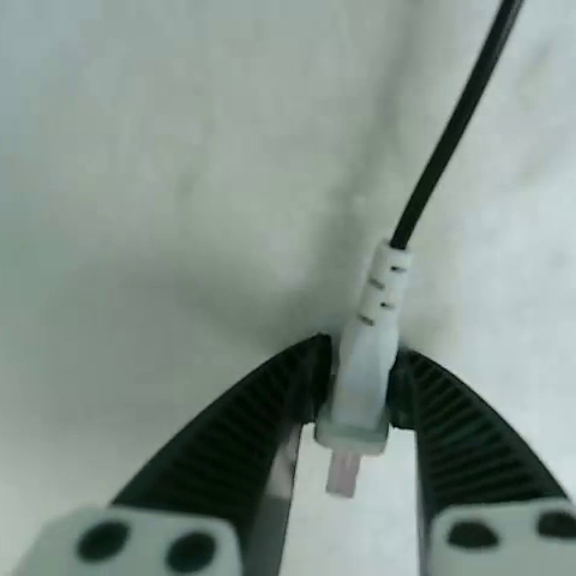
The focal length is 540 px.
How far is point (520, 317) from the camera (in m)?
0.136
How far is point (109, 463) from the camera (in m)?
0.155
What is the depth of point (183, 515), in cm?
8.0
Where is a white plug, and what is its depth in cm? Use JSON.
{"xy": [354, 420], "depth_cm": 12.5}
